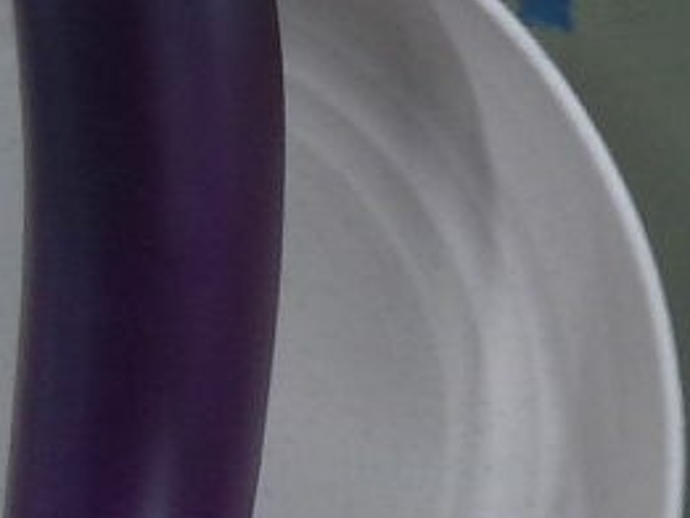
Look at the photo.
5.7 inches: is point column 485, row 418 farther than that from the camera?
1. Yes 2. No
1. Yes
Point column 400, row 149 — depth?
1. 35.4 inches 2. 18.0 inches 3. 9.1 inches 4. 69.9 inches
3. 9.1 inches
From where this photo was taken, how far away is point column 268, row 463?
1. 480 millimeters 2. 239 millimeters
2. 239 millimeters
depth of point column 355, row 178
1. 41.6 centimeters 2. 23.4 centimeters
2. 23.4 centimeters
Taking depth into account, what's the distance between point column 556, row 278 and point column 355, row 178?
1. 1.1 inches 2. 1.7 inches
2. 1.7 inches
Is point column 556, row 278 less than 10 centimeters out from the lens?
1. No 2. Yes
1. No
